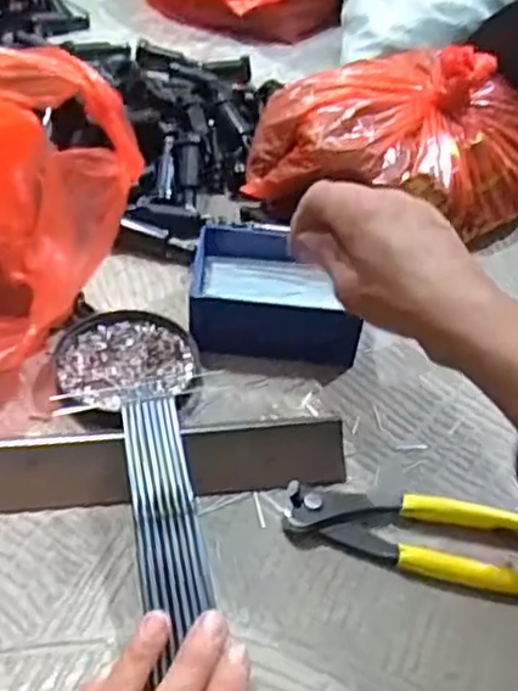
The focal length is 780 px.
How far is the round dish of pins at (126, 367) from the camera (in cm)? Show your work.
Edges: (52, 368), (201, 368)
Physical size ≈ 9.0 cm
Apparent size = 201 - 52 = 149 px
Depth = focal length × physical size / apparent size = 780 × 9.0 / 149 = 47.1 cm
